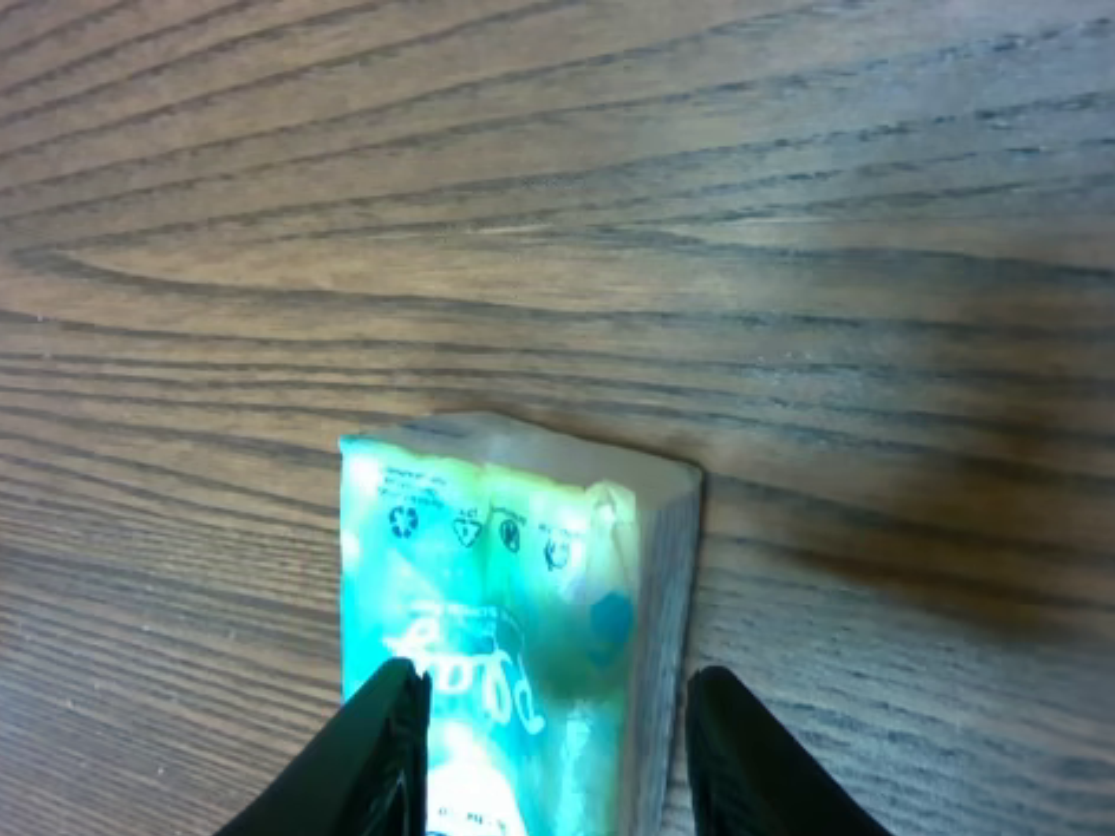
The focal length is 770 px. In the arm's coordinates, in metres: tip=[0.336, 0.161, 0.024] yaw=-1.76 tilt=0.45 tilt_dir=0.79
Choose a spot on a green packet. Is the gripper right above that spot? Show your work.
Green packet: at (487, 551)
Going straight down, the gripper lands at: (588, 687)
Error right in the image ≈ -0.016 m
Error up in the image ≈ 0.015 m
Image right, in the arm's axes = (cos(yaw), sin(yaw)) = (cos(-1.76), sin(-1.76)) = (-0.188, -0.982)
Image up, in the arm's axes = (-sin(yaw), cos(yaw)) = (0.982, -0.188)
Move = error right × image right + error up × image up = -0.016 × (-0.188, -0.982) + 0.015 × (0.982, -0.188) = (0.018, 0.013) m
Goal = tip + move = (0.336, 0.161) + (0.018, 0.013) = (0.354, 0.174) m
Distance to move = √(0.018² + 0.013²) = 0.022 m
Lined up (within 0.02 m)? 0.022 ≥ 0.02, so no
